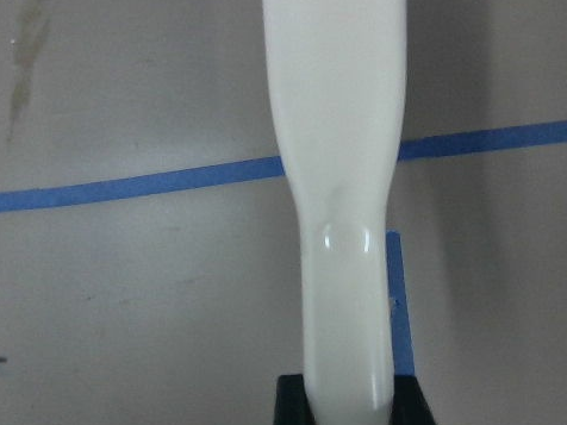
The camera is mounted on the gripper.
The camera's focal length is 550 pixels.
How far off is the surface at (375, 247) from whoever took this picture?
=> Close to 146 millimetres.
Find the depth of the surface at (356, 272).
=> The surface at (356, 272) sits about 143 millimetres away.
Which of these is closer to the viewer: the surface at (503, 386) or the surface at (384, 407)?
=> Looks like the surface at (384, 407).
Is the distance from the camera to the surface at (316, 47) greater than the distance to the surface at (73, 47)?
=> No.
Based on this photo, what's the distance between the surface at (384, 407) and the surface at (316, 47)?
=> Approximately 95 millimetres.
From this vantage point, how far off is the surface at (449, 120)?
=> Roughly 255 millimetres from the viewpoint.
